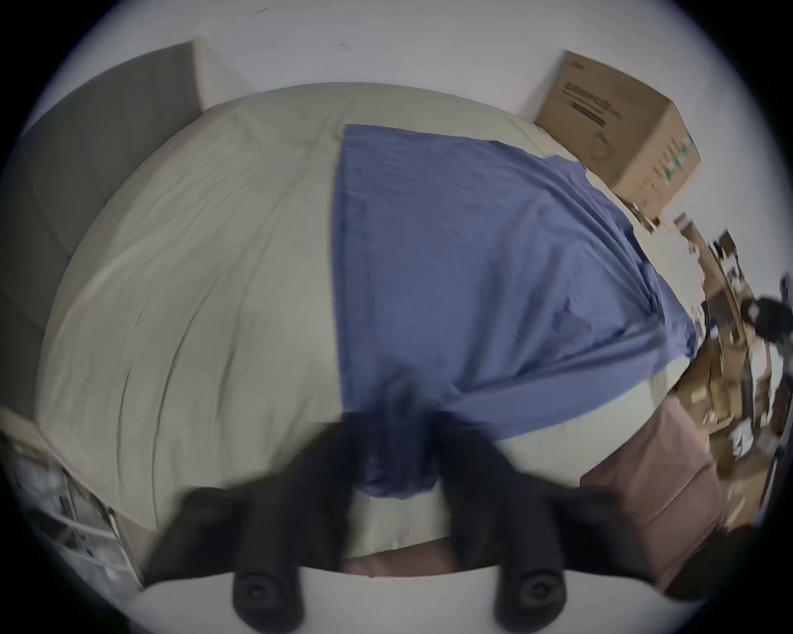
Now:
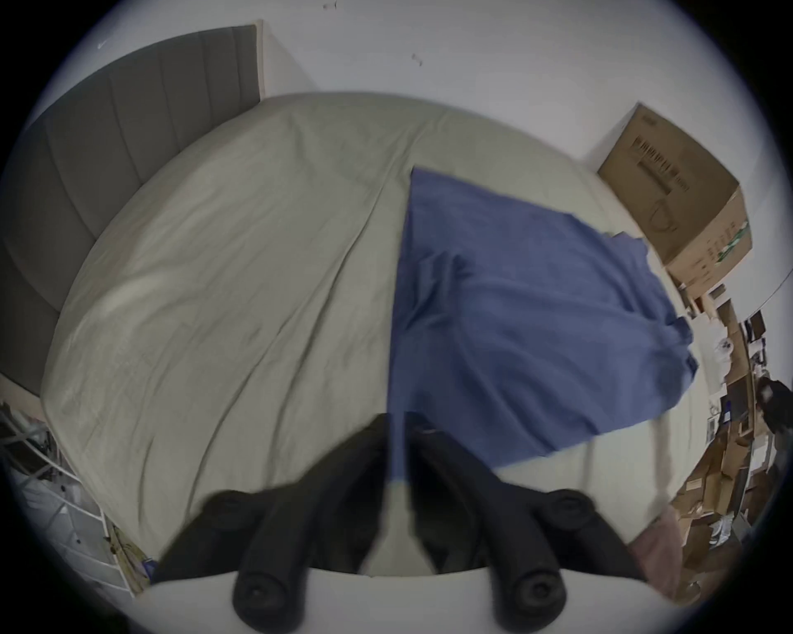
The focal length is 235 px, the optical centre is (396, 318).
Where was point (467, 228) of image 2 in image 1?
[394, 156]
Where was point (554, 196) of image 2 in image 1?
[481, 134]
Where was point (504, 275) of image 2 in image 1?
[431, 180]
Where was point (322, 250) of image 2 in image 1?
[273, 186]
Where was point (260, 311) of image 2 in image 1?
[225, 233]
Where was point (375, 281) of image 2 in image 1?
[317, 195]
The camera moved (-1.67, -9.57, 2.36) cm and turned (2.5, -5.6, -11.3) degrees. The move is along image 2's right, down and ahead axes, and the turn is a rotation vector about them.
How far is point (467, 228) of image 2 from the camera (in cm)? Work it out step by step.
Same point in image 1: (394, 156)
Lens distortion: too large to triangulate
Depth by eye ≈ 24.9 cm
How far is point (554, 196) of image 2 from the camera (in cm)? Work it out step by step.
Same point in image 1: (481, 134)
Lens distortion: too large to triangulate
Depth by eye ≈ 35.8 cm
